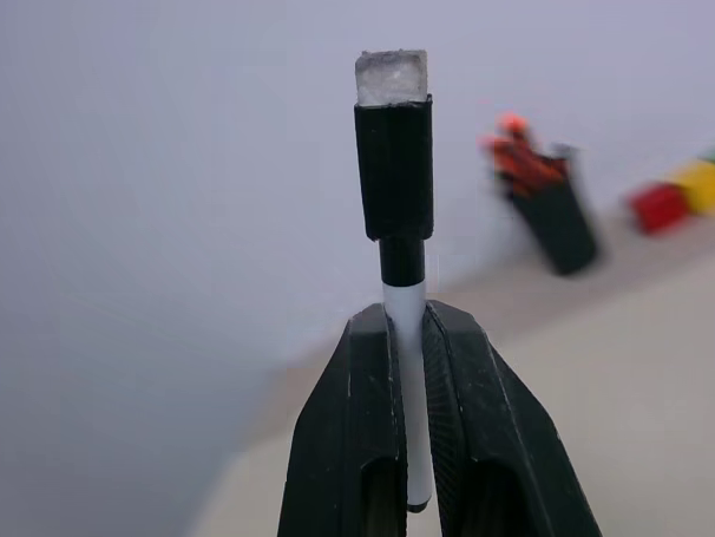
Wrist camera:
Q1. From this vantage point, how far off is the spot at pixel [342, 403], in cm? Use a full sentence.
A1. The estimated depth of the spot at pixel [342, 403] from the camera is 6.7 cm.

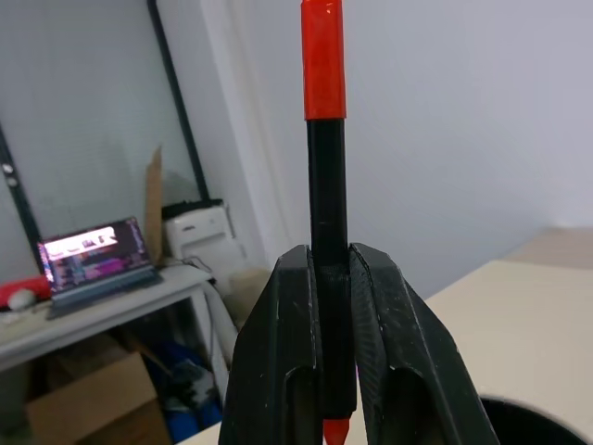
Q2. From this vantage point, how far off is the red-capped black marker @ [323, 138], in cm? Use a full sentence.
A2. The estimated depth of the red-capped black marker @ [323, 138] from the camera is 8.6 cm.

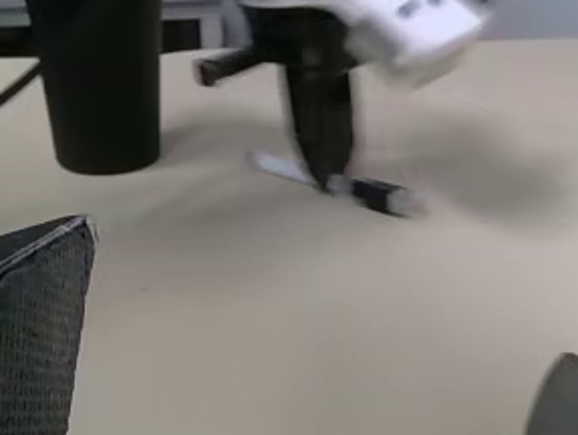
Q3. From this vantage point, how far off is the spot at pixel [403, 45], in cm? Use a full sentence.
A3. The estimated depth of the spot at pixel [403, 45] from the camera is 30.7 cm.

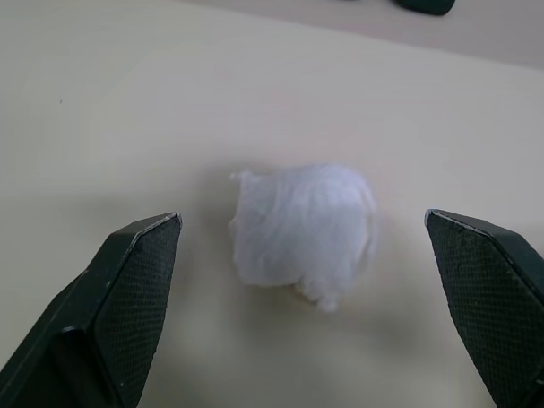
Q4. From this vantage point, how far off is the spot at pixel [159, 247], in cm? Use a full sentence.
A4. The estimated depth of the spot at pixel [159, 247] from the camera is 8.7 cm.

